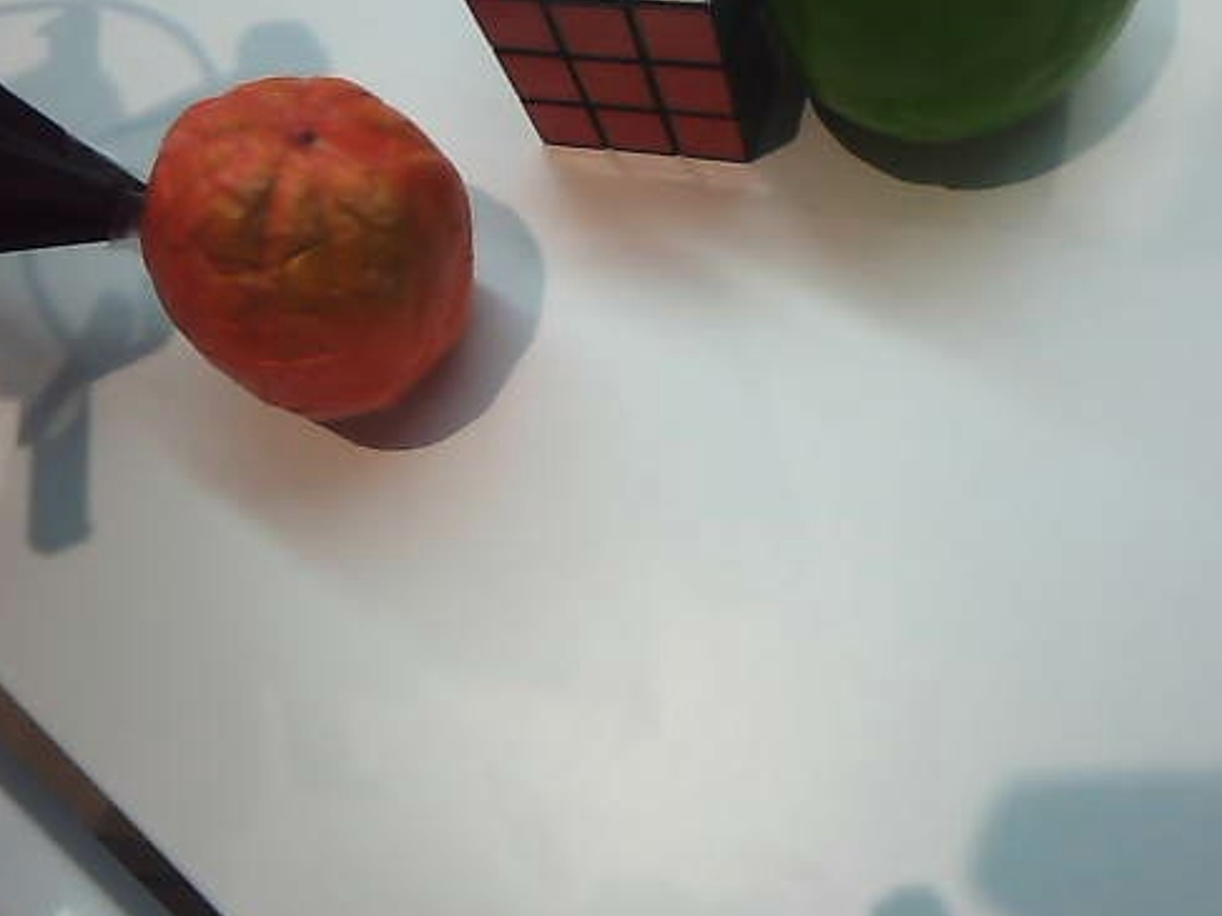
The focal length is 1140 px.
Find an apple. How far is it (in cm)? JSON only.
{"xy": [957, 23], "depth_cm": 21.4}
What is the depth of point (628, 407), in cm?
27.7
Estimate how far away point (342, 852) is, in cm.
27.0
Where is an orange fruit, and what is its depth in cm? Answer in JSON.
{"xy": [309, 239], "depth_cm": 23.2}
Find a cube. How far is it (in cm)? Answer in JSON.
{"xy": [631, 51], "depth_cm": 25.1}
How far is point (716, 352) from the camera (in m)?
0.275
